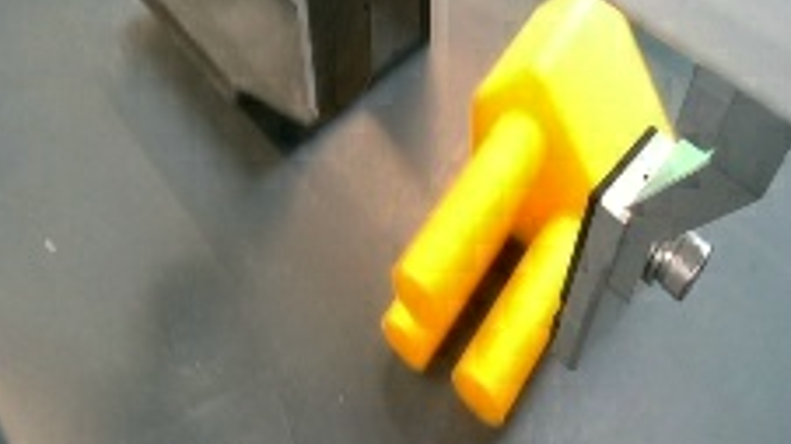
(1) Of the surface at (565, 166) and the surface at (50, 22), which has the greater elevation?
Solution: the surface at (565, 166)
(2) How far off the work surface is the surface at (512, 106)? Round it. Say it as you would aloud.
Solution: five centimetres
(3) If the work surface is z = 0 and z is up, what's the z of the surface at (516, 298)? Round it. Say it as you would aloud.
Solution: three centimetres
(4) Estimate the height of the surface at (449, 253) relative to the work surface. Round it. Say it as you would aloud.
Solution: five centimetres
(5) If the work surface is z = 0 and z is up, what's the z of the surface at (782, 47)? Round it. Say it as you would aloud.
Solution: thirteen centimetres
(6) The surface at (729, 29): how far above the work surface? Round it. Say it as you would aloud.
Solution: thirteen centimetres
